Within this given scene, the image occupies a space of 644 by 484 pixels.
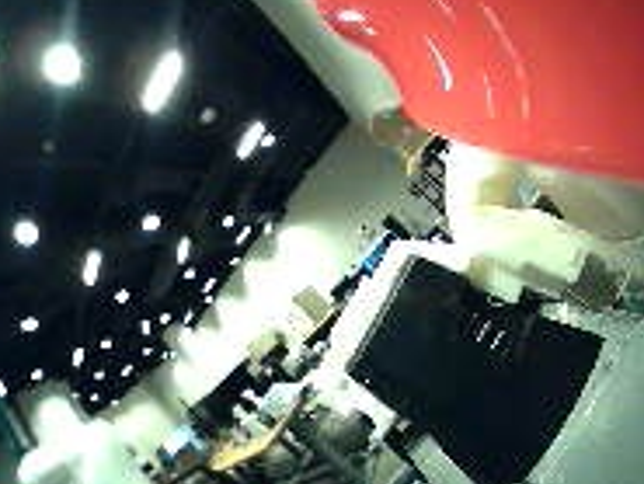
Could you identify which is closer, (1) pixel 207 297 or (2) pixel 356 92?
(2) pixel 356 92

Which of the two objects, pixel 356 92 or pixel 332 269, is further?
pixel 332 269

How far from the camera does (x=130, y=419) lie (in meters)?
5.109

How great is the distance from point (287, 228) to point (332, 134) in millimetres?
2594

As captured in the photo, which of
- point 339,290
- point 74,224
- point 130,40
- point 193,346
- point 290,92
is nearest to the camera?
point 130,40

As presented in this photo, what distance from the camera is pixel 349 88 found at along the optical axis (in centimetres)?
357.8

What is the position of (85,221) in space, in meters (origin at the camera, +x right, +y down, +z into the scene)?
(-3.221, -0.321, 2.794)

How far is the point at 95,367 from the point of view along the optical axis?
4.730 meters

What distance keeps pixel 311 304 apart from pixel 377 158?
357.2cm

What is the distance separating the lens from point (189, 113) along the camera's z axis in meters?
3.169

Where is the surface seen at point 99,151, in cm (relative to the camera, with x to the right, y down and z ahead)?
(-257.8, -108.9, 237.5)

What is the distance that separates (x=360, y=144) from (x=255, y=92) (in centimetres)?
298.3

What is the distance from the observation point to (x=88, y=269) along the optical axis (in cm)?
297.4

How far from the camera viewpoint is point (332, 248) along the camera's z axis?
6.019 metres

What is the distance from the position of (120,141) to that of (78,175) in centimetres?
69.1

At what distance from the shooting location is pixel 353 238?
5.845 m

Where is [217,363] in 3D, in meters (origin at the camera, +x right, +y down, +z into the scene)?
(-2.889, 3.377, 6.567)

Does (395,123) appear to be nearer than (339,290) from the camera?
Yes

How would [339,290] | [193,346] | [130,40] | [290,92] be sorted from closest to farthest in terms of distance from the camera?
[130,40], [290,92], [339,290], [193,346]

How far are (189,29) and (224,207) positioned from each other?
343.6 cm

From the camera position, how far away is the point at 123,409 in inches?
209.63

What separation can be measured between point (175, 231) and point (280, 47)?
363.1 centimetres

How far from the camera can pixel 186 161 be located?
369.0 centimetres
